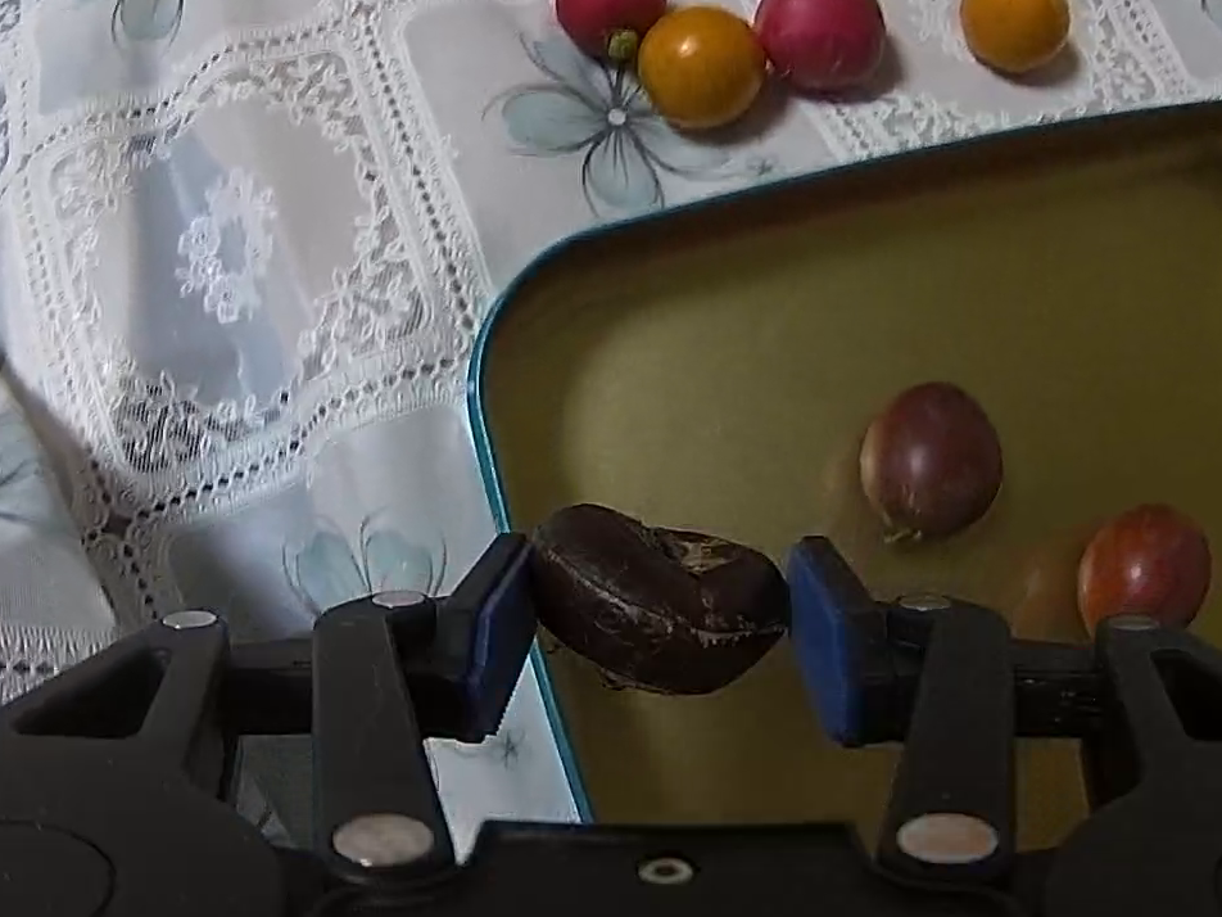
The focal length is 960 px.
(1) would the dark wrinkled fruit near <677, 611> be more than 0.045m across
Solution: no
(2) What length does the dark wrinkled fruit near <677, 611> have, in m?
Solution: 0.037
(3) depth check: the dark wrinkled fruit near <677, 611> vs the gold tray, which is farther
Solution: gold tray
